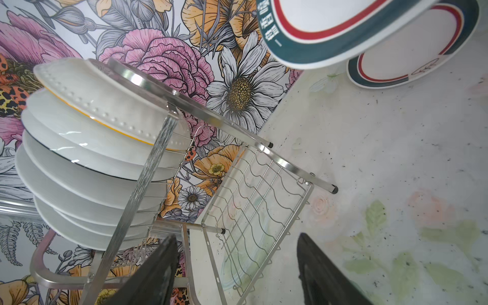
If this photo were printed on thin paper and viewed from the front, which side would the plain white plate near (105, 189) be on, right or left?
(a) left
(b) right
a
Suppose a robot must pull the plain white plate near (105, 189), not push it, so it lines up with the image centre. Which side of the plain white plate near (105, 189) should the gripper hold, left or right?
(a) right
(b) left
a
